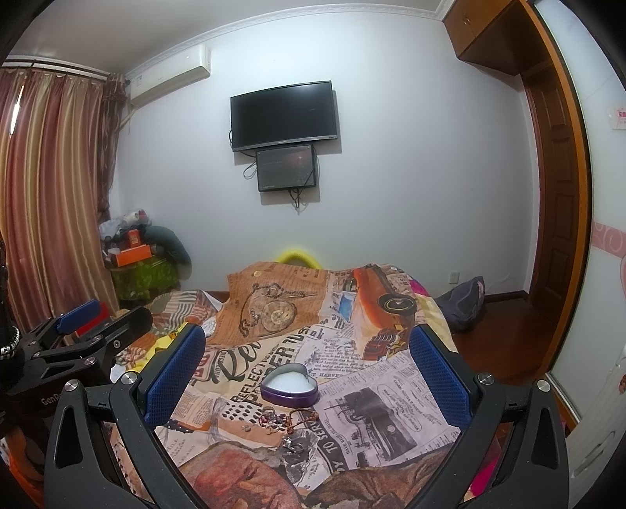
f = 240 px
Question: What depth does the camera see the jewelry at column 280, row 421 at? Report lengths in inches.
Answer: approximately 12.4in

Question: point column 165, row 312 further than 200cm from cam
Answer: no

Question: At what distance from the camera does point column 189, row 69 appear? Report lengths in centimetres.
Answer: approximately 129.7cm

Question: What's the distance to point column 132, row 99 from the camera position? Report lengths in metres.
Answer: approximately 1.427m

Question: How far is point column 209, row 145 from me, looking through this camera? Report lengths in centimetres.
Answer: approximately 158.8cm

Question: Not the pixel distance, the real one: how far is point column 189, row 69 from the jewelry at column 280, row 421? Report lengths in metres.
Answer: approximately 2.183m

